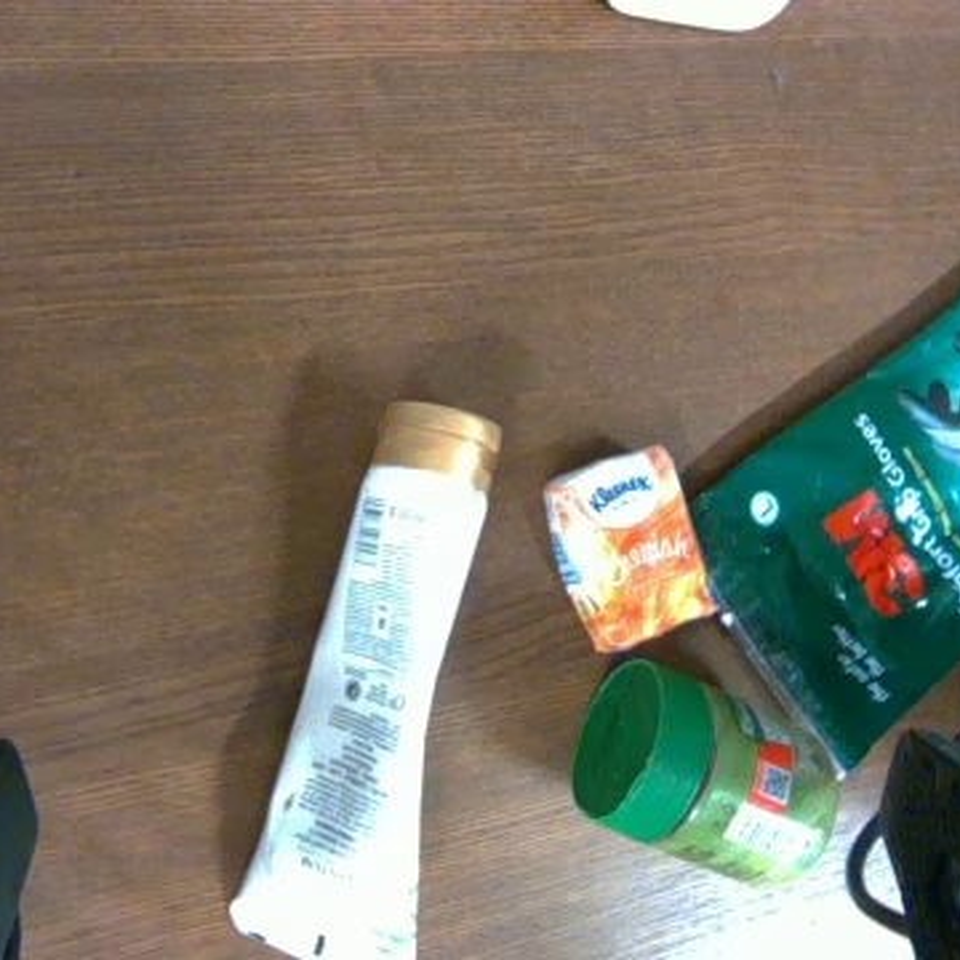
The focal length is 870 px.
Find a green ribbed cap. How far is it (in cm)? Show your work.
Location: (649, 737)
Opposite edges: (613, 827), (675, 674)
Apparent size = √((675 - 613)² + (827 - 674)²) = 165 px
Real size ≈ 6.1 cm
Distance = focal length · real size / apparent size = 870 · 6.1 / 165 = 32.2 cm
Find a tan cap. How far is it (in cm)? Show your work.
Location: (436, 438)
Opposite edges: (383, 427), (494, 456)
Apparent size = √((494 - 383)² + (456 - 427)²) = 115 px
Real size ≈ 4.3 cm
Distance = focal length · real size / apparent size = 870 · 4.3 / 115 = 32.5 cm
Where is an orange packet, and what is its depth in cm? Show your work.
Location: (630, 561)
Opposite edges: (601, 463), (651, 634)
Apparent size = √((651 - 601)² + (634 - 463)²) = 178 px
Real size ≈ 7.3 cm
Distance = focal length · real size / apparent size = 870 · 7.3 / 178 = 35.7 cm
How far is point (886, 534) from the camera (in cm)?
39.9
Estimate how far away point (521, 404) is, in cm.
37.9
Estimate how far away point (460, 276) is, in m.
0.378
